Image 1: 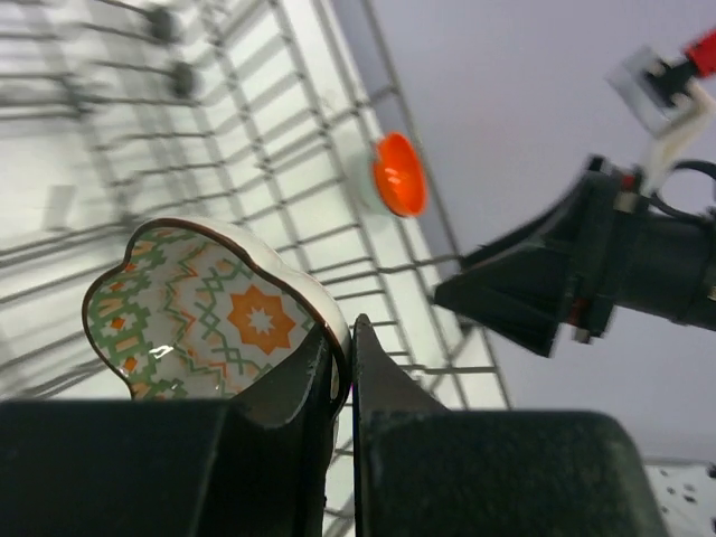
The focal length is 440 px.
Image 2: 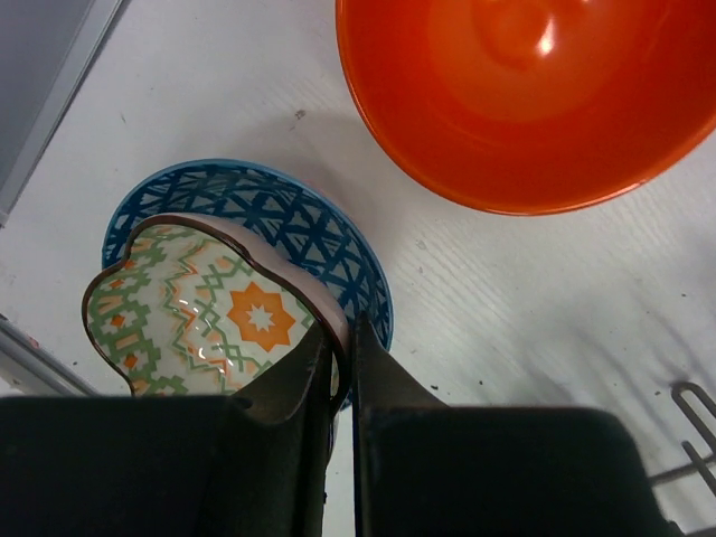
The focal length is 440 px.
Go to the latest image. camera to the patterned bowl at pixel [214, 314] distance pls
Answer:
16.5 centimeters
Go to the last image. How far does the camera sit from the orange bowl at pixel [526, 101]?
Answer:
16.0 centimeters
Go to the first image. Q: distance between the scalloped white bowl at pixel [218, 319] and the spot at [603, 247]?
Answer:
18.3 centimeters
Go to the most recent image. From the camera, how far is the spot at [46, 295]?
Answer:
25.5 centimeters
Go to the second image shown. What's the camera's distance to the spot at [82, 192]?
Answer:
22.5 centimeters
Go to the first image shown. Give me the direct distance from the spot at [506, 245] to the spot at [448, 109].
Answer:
42.0 centimeters
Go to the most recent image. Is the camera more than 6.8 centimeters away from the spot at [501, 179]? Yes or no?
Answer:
yes
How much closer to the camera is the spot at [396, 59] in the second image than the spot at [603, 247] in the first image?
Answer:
6.8 centimeters
